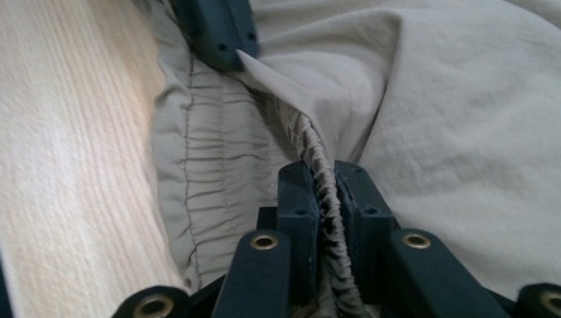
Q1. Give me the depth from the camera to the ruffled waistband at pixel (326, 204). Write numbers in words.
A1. four inches

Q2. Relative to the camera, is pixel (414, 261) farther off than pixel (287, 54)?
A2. no

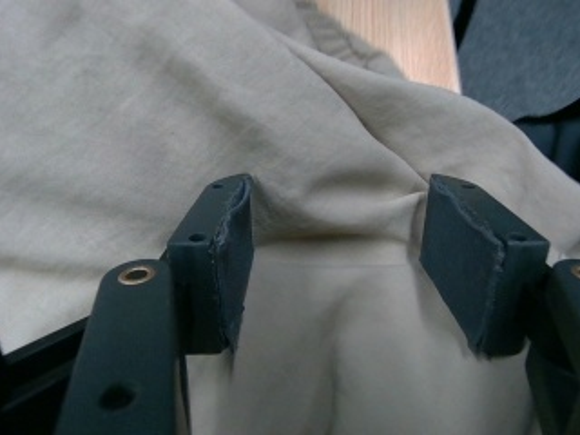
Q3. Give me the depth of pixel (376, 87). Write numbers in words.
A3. five inches

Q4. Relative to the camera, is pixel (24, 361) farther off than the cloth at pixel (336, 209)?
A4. no

